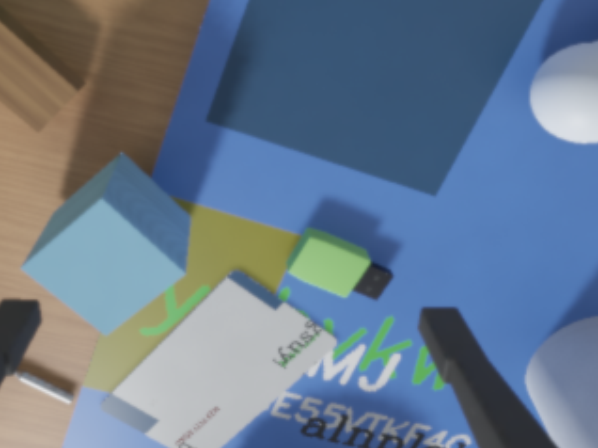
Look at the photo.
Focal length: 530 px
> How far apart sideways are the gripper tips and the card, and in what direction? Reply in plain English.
From here, 0.6 cm to the left.
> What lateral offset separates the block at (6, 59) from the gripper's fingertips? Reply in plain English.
Close to 6.5 cm to the left.
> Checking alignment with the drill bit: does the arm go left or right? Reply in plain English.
That's left.
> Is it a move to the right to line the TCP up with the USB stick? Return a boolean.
True
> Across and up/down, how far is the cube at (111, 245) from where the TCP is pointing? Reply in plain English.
Move the gripper 3.4 cm to the left and 0.8 cm up.
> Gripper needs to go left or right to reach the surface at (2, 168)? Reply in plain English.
Confirmed: left.
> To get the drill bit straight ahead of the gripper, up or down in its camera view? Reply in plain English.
Go down to aim at the drill bit.
